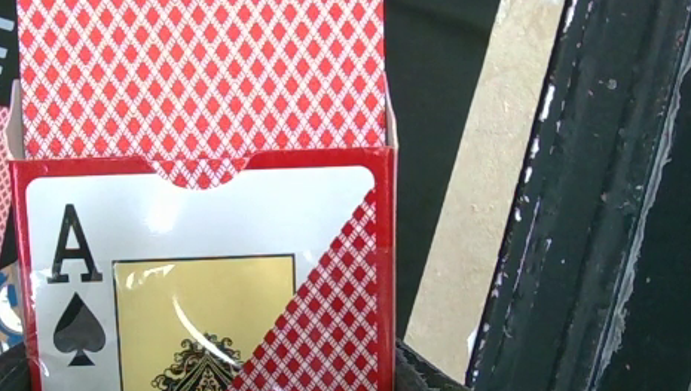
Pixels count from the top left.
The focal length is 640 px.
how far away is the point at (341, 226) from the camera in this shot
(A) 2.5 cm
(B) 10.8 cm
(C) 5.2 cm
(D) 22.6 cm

(B) 10.8 cm

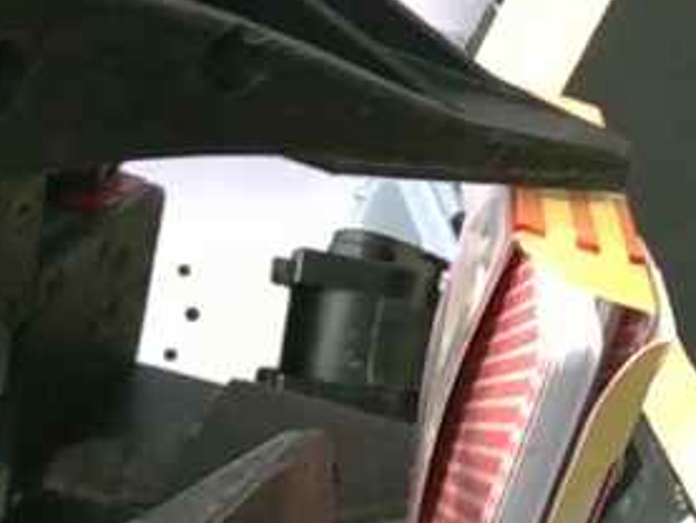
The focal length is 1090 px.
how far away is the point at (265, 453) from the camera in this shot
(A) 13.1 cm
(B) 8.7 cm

(A) 13.1 cm

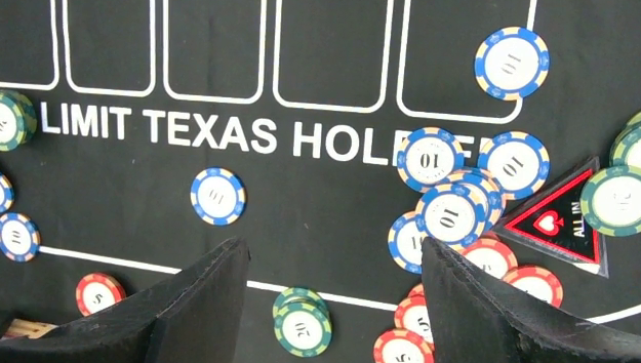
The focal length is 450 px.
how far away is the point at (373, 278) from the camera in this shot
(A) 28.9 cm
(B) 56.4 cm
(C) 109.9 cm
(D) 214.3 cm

(A) 28.9 cm

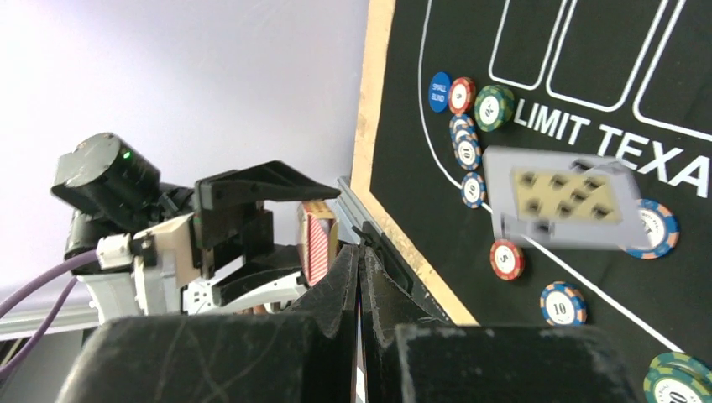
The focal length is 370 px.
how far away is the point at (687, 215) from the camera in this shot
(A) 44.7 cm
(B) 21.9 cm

(B) 21.9 cm

